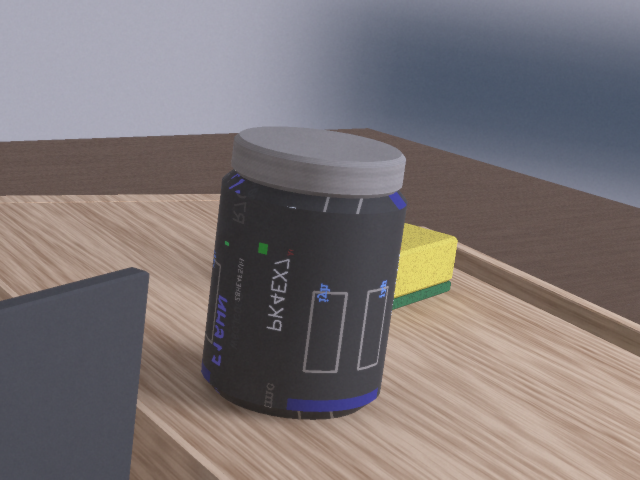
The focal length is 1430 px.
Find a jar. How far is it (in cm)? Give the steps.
Position in the image: (304, 272)
Endpoints: (282, 417), (323, 130)
Size in pixels = √((323 - 282)² + (417 - 130)²) = 290 px
Actual size ≈ 12.4 cm
Depth = focal length · actual size / size in pixels = 1430 · 12.4 / 290 = 61.1 cm
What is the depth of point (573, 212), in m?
5.766
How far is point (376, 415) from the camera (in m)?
0.603
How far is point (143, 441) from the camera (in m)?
0.575
